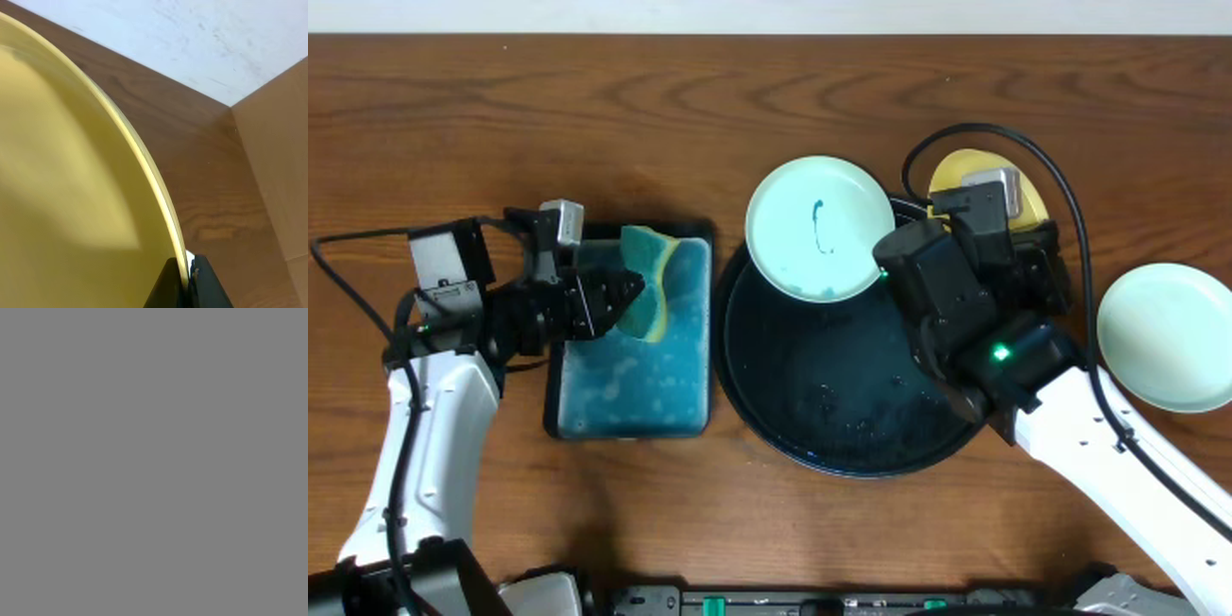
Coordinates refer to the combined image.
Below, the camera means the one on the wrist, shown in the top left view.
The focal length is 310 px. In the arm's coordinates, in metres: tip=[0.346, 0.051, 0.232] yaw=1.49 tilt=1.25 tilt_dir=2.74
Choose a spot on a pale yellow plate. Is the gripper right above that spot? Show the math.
Pale yellow plate: pixel (3, 190)
Where the gripper would land: (126, 300)
Gap right in the picture ≈ -0.048 m
Gap up in the picture ≈ 0.034 m
Picture right, in the arm's axes = (cos(yaw), sin(yaw)) = (cos(1.49), sin(1.49)) = (0.081, 0.997)
Picture up, in the arm's axes = (-sin(yaw), cos(yaw)) = (-0.997, 0.081)
Move = gap right × picture right + gap up × picture up = -0.048 × (0.081, 0.997) + 0.034 × (-0.997, 0.081) = (-0.038, -0.045) m
Goal = tip + move = (0.346, 0.051) + (-0.038, -0.045) = (0.308, 0.006) m
Length of the move = √((-0.038)² + (-0.045)²) = 0.059 m
Lined up (within 0.02 m)? 0.059 ≥ 0.02, so no
